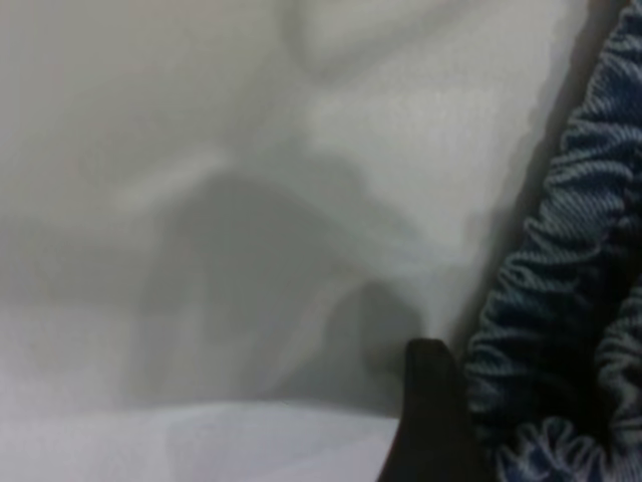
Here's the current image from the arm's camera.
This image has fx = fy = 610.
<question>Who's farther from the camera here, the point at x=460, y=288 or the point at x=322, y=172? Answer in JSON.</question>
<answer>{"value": "point at x=460, y=288"}</answer>
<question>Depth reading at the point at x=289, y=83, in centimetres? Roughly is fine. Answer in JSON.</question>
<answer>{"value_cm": 12}</answer>
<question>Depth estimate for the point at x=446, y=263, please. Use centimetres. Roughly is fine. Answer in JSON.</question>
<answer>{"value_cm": 15}</answer>
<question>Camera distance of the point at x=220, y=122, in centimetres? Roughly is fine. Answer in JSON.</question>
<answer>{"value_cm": 12}</answer>
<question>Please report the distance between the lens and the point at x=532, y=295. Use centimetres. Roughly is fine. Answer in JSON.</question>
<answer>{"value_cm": 13}</answer>
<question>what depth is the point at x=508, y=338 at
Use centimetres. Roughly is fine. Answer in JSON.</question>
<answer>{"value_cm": 13}</answer>
